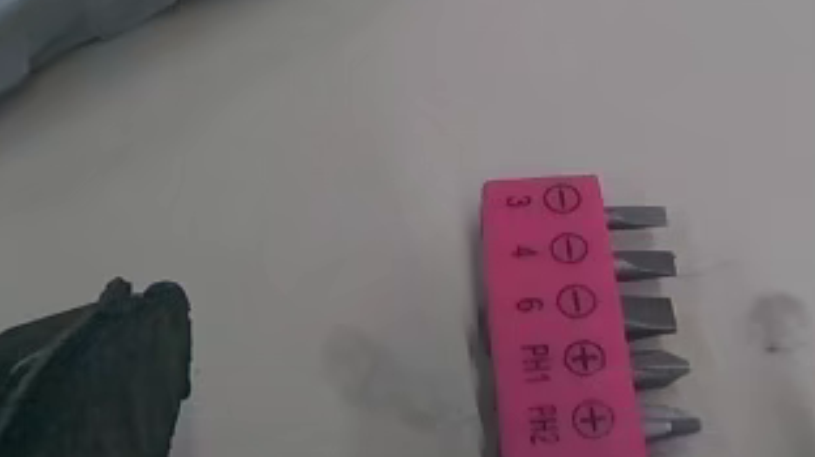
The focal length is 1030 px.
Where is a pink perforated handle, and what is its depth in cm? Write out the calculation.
Pixel: (568, 413)
Edges: (493, 372), (628, 356)
Size in pixels = √((628 − 493)² + (372 − 356)²) = 136 px
True size ≈ 1.6 cm
Depth = focal length × true size ÷ size in pixels = 1030 × 1.6 ÷ 136 = 12.1 cm
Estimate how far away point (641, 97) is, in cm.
15.0
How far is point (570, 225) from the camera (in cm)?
13.0
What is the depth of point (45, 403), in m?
0.07
